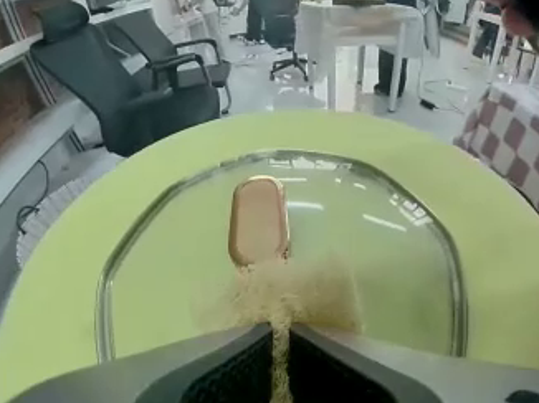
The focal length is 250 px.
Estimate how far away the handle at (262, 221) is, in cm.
15.2
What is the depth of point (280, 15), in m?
2.180
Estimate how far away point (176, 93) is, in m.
1.374
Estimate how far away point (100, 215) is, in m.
0.273
